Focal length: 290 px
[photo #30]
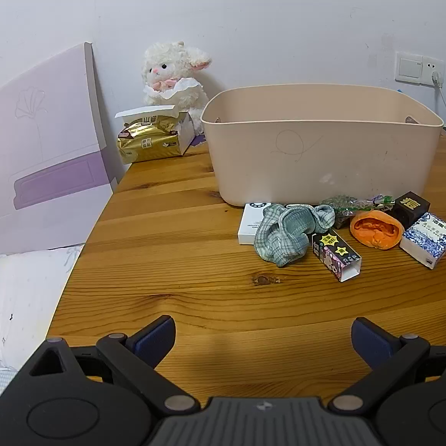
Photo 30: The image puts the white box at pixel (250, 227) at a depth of 31.7 cm.
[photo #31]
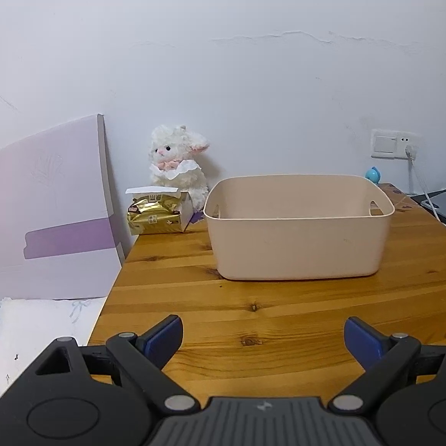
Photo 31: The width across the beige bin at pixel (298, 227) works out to 26.7 cm.
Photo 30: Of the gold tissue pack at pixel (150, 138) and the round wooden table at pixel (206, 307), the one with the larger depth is the gold tissue pack.
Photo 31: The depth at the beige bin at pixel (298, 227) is 38.8 cm.
